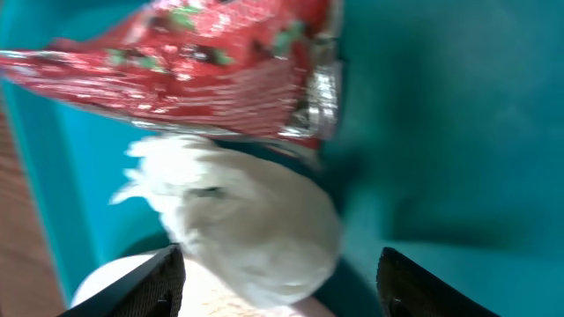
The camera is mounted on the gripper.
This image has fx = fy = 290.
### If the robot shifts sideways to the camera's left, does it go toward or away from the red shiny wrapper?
Toward.

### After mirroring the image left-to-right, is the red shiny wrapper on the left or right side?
Right.

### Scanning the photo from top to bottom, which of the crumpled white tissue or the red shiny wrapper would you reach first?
The red shiny wrapper.

